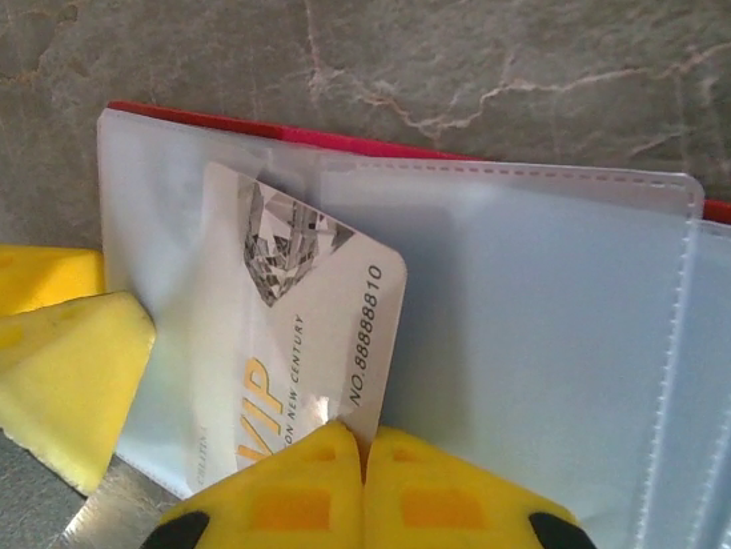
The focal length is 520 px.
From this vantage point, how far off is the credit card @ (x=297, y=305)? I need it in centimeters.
The camera is 9.2 cm from the credit card @ (x=297, y=305).

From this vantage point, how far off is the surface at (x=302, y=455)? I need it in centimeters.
The camera is 8.0 cm from the surface at (x=302, y=455).

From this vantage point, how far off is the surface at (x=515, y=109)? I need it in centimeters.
The camera is 7.9 cm from the surface at (x=515, y=109).

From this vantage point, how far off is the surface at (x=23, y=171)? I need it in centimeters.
The camera is 16.8 cm from the surface at (x=23, y=171).

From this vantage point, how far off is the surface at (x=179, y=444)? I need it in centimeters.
The camera is 13.3 cm from the surface at (x=179, y=444).

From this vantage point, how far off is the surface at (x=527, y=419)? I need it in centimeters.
The camera is 8.0 cm from the surface at (x=527, y=419).

